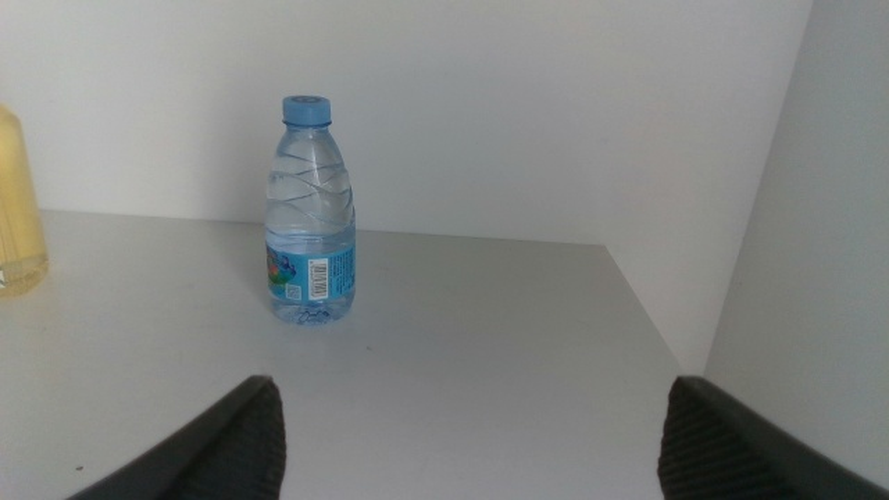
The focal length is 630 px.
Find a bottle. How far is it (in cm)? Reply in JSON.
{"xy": [310, 210], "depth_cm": 45.9}
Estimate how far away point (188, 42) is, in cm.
58.9
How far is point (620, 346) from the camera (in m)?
0.501
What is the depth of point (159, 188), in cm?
65.2
